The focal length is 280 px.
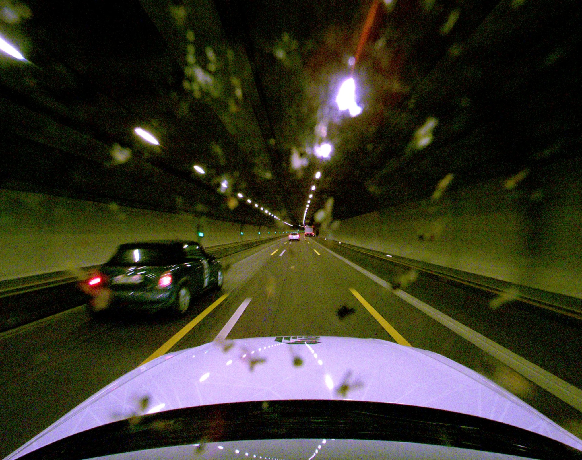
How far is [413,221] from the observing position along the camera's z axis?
14.5 metres

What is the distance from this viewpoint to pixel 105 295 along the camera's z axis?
12.1ft

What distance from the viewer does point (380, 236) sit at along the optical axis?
802 inches

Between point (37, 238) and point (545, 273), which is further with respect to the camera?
point (37, 238)

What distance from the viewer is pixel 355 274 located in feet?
32.4

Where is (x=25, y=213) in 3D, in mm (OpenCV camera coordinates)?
(-9439, -562, 9988)

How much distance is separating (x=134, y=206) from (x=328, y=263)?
11.7m

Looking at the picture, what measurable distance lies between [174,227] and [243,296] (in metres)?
17.5

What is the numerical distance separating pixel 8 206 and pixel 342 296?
37.0 feet

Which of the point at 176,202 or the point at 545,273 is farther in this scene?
the point at 176,202

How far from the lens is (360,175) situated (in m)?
17.6

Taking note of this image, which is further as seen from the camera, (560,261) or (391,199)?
(391,199)

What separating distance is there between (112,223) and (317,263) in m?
10.9

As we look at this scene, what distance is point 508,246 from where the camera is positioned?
789cm

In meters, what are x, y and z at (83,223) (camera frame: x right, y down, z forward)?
(-9.37, -0.29, 12.69)

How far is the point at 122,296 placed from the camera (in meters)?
3.67

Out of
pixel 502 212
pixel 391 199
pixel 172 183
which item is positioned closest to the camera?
pixel 502 212

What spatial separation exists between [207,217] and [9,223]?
19783 mm

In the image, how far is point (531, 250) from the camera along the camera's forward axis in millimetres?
7072

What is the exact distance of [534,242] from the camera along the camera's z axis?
23.1 ft

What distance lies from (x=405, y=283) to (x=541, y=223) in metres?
3.55

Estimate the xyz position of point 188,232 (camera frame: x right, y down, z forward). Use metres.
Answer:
(-9.10, 0.25, 24.73)

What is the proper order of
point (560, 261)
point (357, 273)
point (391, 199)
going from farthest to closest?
point (391, 199)
point (357, 273)
point (560, 261)
